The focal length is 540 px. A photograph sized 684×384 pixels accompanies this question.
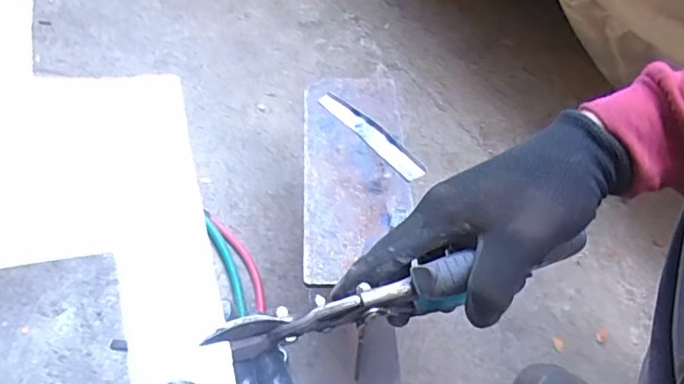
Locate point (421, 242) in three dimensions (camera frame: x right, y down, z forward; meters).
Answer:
(0.050, 0.032, 0.337)

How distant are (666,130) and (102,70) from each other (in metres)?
1.099

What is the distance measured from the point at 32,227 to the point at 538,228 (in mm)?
287

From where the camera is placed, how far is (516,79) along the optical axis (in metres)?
1.133

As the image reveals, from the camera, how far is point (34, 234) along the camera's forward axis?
315mm

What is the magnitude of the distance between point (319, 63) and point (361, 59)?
0.091 m

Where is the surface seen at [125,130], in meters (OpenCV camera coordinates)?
(-0.139, -0.039, 0.354)

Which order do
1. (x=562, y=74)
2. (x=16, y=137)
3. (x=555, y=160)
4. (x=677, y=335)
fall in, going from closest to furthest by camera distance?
1. (x=555, y=160)
2. (x=16, y=137)
3. (x=677, y=335)
4. (x=562, y=74)

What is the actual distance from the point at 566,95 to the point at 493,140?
20.6cm

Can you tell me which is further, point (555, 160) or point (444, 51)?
point (444, 51)

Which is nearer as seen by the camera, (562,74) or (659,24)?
(659,24)

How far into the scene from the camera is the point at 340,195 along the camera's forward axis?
60.9cm

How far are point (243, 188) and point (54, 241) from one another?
62.5 centimetres

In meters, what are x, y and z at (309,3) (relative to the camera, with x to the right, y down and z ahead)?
(-0.075, -0.444, 1.291)

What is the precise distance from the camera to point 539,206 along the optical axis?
0.967 ft

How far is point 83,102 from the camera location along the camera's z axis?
1.160 feet

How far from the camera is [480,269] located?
0.304 meters

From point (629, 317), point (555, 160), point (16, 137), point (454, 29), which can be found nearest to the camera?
point (555, 160)

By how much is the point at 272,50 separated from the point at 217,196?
412 mm

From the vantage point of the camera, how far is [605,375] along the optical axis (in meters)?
0.740

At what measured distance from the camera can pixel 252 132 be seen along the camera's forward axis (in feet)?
3.353

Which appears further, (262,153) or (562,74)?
(562,74)

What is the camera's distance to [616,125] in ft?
1.001
